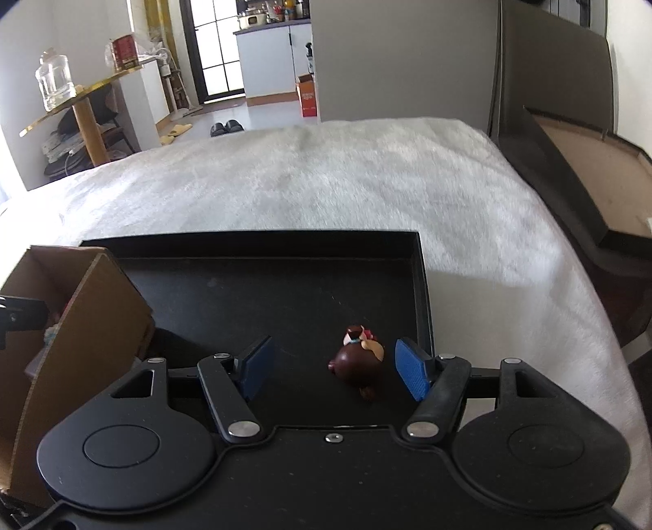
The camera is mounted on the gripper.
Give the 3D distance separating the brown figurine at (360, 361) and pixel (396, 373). 3.9 centimeters
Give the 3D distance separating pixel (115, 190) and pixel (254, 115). 195.4 centimeters
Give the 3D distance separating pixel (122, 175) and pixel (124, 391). 68.5 centimeters
